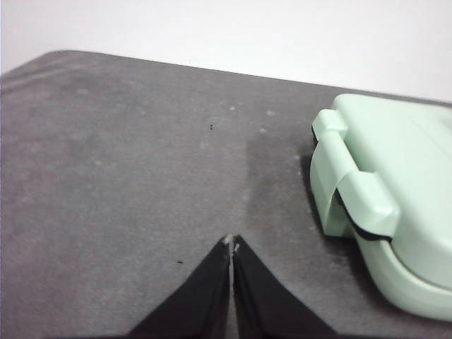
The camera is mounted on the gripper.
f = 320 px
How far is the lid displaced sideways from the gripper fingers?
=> 4.6 in right
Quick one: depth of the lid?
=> 9.1 in
